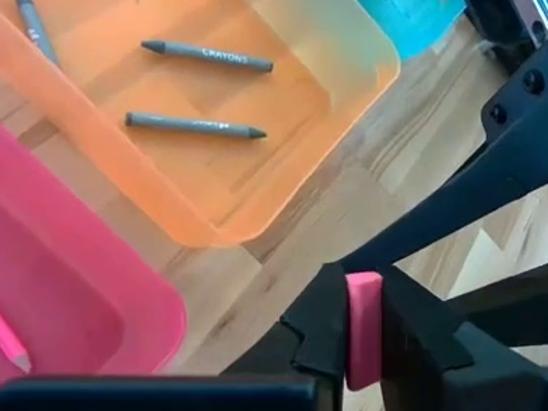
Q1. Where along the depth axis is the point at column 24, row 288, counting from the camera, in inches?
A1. Approximately 8.9 in

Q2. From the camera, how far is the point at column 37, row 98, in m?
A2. Approximately 0.241 m

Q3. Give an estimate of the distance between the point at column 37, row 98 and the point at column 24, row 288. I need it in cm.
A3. Approximately 9.5 cm

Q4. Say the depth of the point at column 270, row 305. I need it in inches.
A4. Approximately 11.0 in

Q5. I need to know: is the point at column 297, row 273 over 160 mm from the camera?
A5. Yes

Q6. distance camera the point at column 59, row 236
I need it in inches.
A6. Approximately 9.3 in

